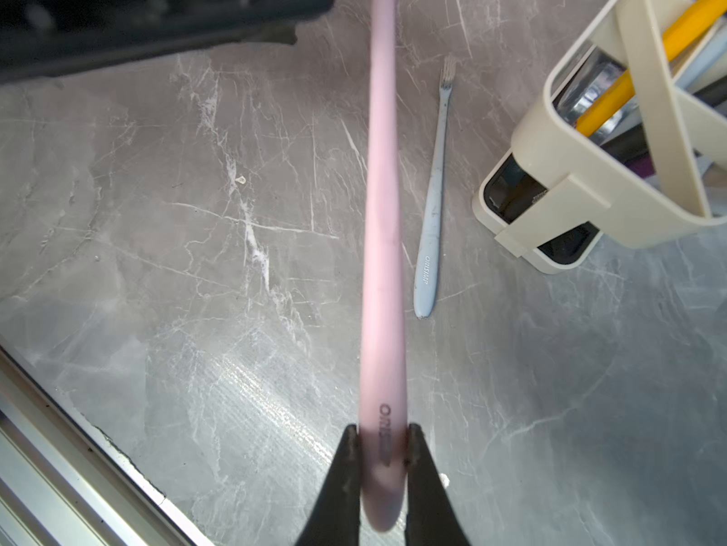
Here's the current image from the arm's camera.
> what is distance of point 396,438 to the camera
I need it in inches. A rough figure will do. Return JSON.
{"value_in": 4}
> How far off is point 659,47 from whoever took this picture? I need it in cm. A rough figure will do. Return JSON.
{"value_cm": 11}
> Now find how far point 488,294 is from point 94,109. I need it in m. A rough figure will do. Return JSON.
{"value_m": 0.35}
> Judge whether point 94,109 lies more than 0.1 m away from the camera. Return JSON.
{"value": true}
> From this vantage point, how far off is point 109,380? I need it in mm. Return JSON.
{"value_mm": 239}
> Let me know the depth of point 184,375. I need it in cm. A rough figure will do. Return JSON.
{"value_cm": 23}
